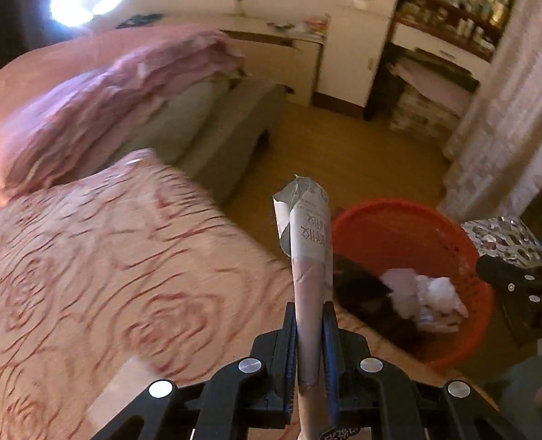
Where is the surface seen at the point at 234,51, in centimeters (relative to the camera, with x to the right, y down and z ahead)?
(-14.6, -60.8, 89.0)

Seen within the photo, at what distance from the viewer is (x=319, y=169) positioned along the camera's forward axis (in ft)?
3.804

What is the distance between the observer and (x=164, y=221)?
23.2 centimetres

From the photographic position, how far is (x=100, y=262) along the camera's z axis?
0.672 ft

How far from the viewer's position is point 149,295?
7.49 inches

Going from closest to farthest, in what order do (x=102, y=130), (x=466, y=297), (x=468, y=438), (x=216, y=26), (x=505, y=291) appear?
(x=468, y=438), (x=505, y=291), (x=466, y=297), (x=102, y=130), (x=216, y=26)

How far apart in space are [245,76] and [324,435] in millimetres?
1176

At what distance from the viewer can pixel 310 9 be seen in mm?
1376

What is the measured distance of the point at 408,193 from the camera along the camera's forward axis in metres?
1.095

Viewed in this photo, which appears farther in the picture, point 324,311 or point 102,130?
point 102,130

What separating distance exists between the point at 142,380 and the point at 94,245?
0.126 meters

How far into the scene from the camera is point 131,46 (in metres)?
0.738

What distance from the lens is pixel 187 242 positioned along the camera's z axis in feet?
0.722

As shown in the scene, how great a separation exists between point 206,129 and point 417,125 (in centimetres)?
109.1

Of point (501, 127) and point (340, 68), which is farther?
point (340, 68)

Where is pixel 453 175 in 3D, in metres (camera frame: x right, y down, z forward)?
(0.730, -0.199, 0.972)

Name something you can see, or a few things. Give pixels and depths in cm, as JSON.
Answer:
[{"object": "flattened carton", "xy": [307, 276], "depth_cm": 11.2}]

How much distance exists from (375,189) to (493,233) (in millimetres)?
977
